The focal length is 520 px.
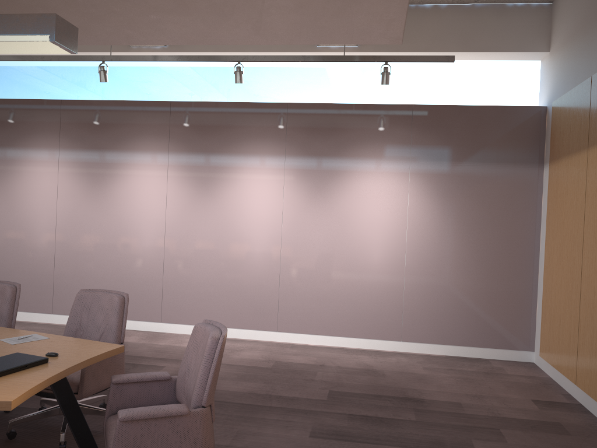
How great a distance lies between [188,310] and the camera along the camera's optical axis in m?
6.75

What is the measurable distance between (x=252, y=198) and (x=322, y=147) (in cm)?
109

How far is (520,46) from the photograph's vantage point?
20.2 feet

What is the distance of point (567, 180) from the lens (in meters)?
5.33

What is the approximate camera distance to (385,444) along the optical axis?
367 centimetres

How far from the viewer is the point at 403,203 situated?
6.35 meters

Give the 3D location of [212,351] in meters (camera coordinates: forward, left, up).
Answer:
(2.68, 0.45, -0.66)

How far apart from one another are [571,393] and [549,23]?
4170mm

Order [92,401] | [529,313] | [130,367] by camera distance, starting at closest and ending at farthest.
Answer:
[92,401] < [130,367] < [529,313]

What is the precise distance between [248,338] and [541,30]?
5.18 meters

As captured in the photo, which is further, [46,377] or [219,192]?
[219,192]

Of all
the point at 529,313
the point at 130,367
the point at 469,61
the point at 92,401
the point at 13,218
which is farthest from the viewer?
the point at 13,218

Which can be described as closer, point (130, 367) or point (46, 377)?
point (46, 377)

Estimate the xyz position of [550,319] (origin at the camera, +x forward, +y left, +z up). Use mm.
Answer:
(5631, -2746, -1045)

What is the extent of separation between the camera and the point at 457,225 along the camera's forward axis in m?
6.26

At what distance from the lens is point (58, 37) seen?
2.60 metres

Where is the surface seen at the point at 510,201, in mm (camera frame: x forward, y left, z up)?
(6176, -2531, 268)

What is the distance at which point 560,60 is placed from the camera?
5.73 meters

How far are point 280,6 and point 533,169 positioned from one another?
391cm

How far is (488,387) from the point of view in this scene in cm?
512

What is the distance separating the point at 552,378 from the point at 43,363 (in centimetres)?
500

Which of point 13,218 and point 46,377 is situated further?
point 13,218

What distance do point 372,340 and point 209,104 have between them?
366 cm
